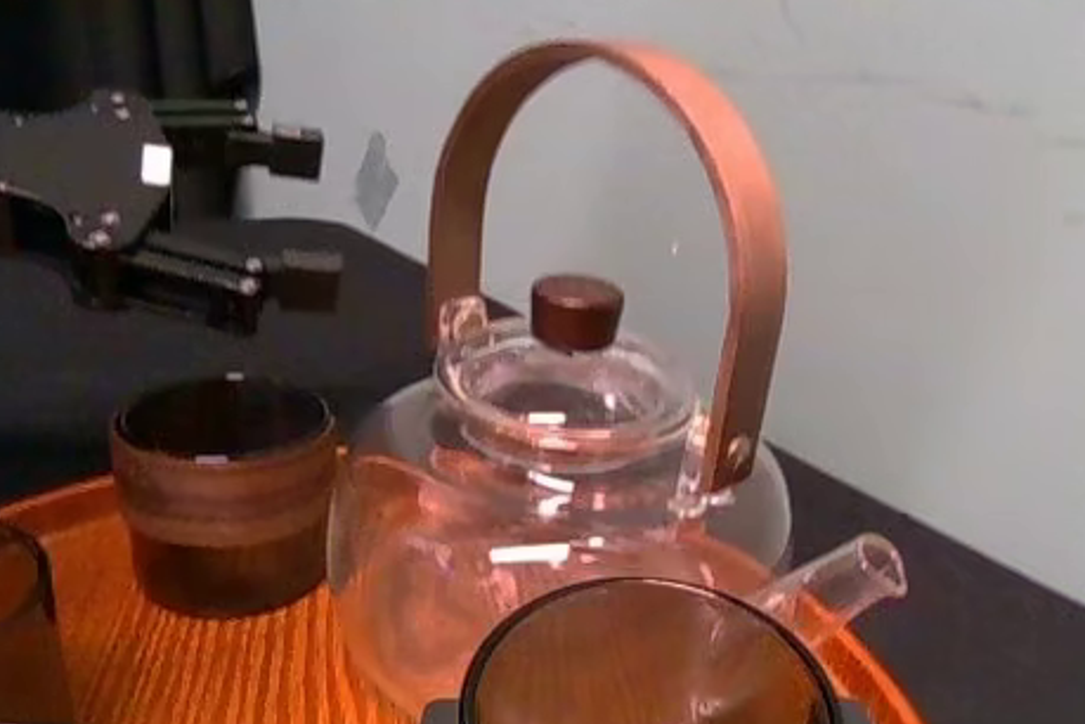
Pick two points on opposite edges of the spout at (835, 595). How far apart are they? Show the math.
Actual size ≈ 1.7 cm
Edge pixels: (815, 558), (849, 621)
Apparent size = √((849 − 815)² + (621 − 558)²) = 72 px
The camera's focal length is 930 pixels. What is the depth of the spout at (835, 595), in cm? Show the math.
Depth = focal length × actual size / apparent size = 930 × 1.7 / 72 = 22.0 cm
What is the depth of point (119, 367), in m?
0.489
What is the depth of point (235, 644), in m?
0.298
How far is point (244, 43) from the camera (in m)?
0.885
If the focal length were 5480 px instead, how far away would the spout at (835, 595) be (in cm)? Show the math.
Depth = focal length × actual size / apparent size = 5480 × 1.7 / 72 = 129.4 cm
